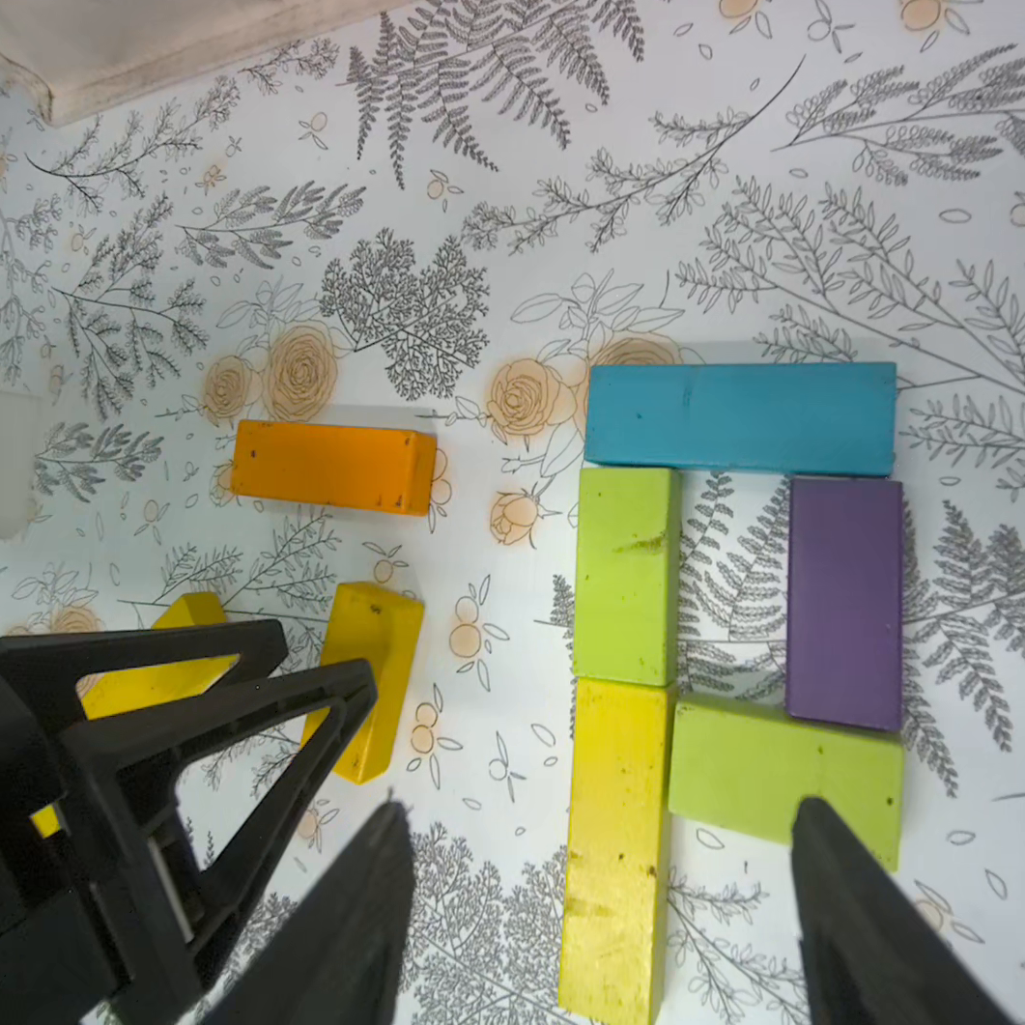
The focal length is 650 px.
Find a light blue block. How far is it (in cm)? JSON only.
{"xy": [780, 418], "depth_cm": 18.4}
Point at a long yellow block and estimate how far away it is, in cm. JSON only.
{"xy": [625, 716], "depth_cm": 19.2}
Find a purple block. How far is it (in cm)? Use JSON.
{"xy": [844, 515], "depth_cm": 17.5}
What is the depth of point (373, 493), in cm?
23.3
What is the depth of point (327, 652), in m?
0.232
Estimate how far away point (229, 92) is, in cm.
30.6
